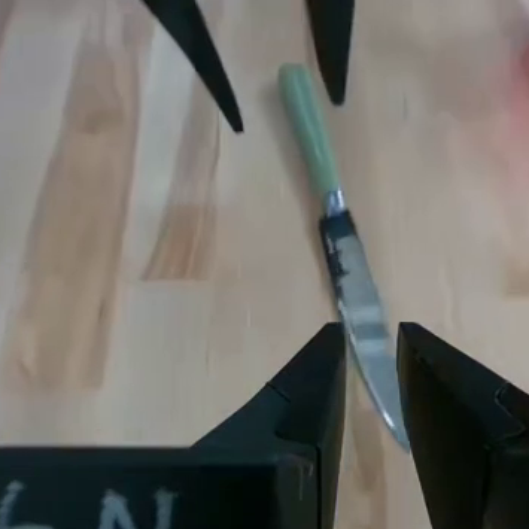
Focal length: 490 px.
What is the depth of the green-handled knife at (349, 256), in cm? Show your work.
True span ≈ 1.8 cm
Edges: (328, 263), (364, 252)
Span in the image = √((364 − 328)² + (263 − 252)²) = 38 px
Depth = focal length × true span / span in the image = 490 × 1.8 / 38 = 23.2 cm
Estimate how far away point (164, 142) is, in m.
0.263
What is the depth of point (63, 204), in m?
0.237
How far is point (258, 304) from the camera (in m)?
0.220
